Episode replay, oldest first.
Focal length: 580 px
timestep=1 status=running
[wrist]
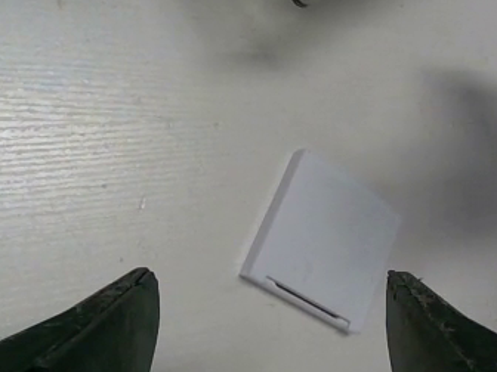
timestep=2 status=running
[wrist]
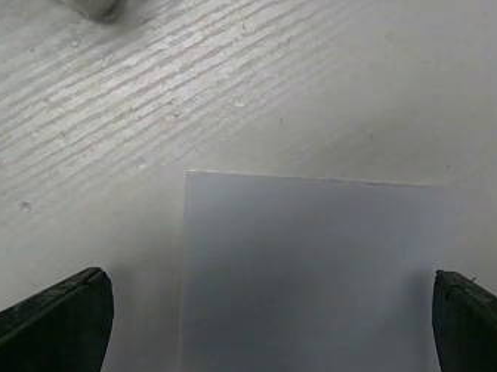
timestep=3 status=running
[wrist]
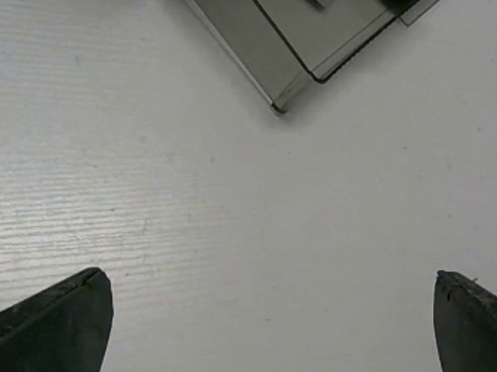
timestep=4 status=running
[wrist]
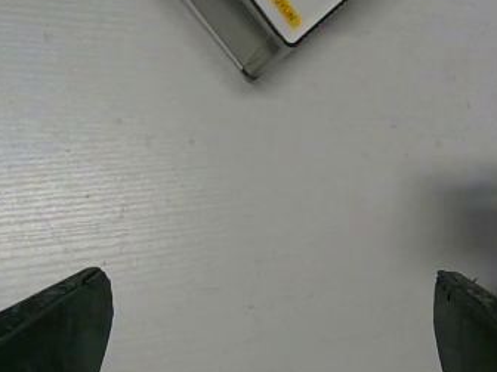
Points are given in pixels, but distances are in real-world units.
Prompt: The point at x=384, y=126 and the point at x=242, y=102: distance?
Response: 102 mm

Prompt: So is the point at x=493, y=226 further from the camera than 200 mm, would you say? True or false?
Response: true

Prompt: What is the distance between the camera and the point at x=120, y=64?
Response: 320 mm

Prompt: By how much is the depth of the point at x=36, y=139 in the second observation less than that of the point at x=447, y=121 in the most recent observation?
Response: 243 mm

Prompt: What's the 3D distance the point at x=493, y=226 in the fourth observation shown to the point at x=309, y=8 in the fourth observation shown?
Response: 201 mm

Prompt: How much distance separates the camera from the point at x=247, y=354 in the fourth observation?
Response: 307 mm

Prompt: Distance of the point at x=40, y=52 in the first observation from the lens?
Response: 266 mm

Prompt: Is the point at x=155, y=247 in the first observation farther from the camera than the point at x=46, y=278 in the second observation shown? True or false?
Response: true

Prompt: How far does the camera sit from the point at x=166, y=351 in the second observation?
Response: 172 mm

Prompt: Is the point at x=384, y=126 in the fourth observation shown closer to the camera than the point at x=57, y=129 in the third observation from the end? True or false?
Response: false

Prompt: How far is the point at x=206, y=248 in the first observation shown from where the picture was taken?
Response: 288 mm

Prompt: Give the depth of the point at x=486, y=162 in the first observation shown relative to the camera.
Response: 384 mm

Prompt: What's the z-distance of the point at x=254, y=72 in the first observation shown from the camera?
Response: 313 mm

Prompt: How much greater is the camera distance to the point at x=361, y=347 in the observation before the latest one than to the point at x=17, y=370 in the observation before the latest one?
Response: 238 mm

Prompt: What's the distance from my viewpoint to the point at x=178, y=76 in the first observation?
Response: 293 mm

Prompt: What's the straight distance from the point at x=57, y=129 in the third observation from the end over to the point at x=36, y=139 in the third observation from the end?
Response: 6 mm

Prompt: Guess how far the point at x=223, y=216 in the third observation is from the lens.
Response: 331 mm

